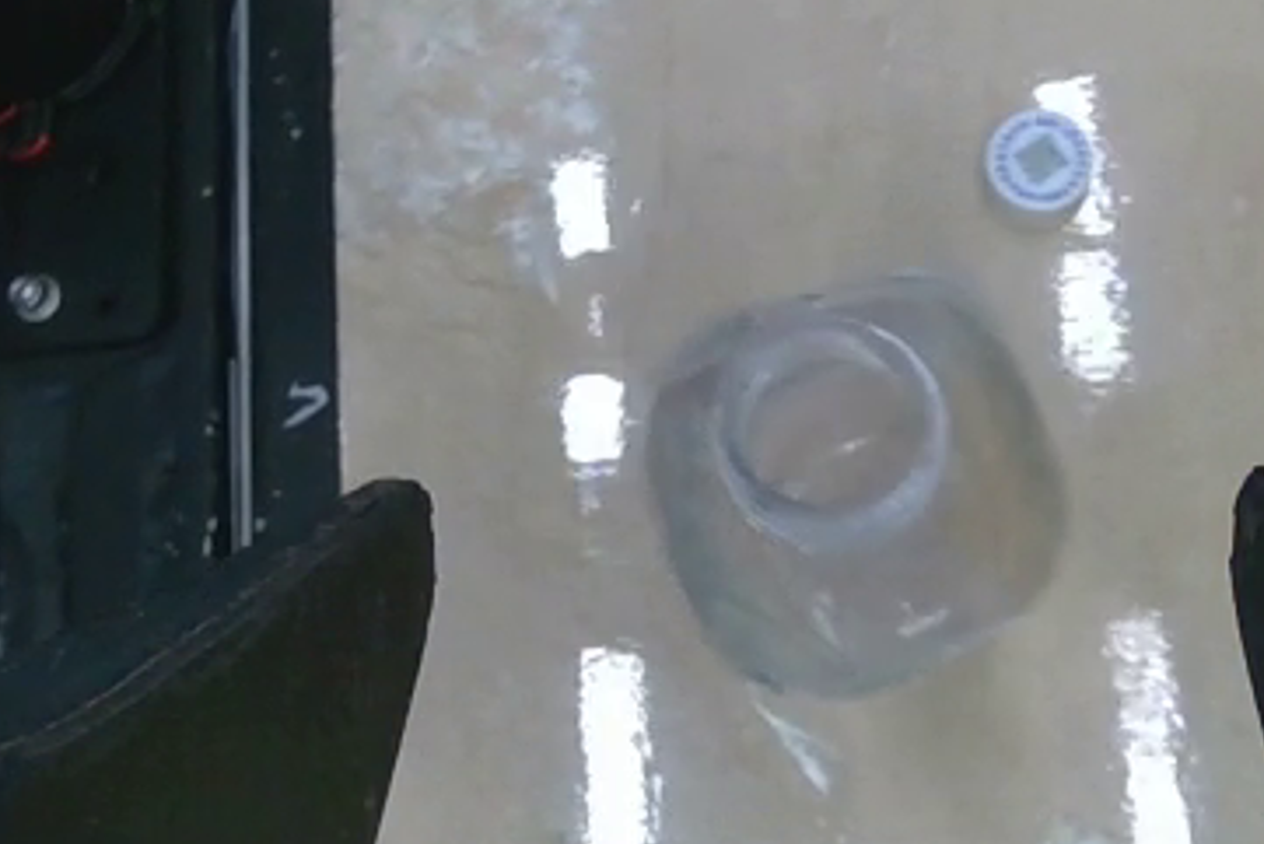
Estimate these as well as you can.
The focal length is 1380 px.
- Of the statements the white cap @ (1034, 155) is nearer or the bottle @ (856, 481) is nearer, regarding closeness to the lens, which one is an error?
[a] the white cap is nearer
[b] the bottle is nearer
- a
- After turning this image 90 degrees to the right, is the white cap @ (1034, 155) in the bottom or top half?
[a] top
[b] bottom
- b
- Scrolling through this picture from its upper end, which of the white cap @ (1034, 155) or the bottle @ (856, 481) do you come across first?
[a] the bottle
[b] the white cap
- b
